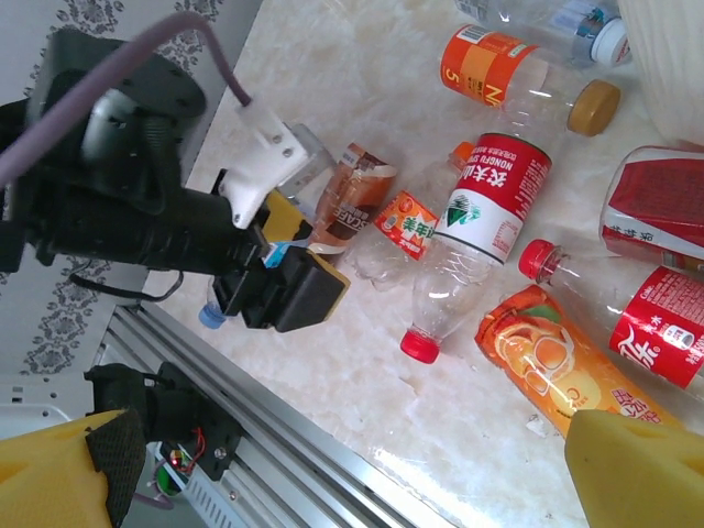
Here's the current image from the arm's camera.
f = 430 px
distance, fingertips to the yellow cap ... 33 cm
distance from fingertips to the orange pouch-like bottle ... 22 cm
